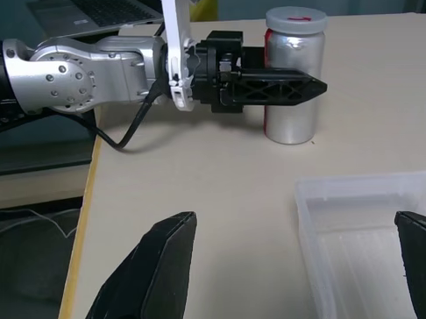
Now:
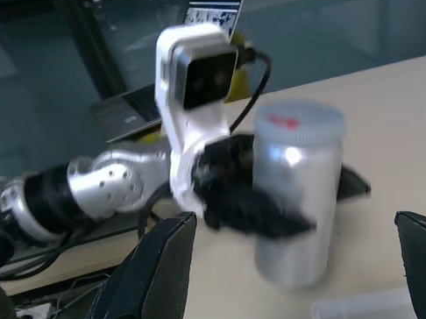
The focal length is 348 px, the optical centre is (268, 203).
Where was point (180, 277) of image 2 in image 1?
on the gripper
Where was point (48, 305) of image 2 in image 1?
out of view
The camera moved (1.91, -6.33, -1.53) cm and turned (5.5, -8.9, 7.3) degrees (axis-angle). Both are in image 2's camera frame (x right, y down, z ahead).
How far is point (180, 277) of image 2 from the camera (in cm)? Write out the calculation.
Same point in image 1: it moves with the camera, so can't triangulate
Depth by eye ≈ 10.2 cm
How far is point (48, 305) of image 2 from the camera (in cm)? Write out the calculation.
Same point in image 1: out of view, so can't triangulate
Depth by eye ≈ 103.2 cm
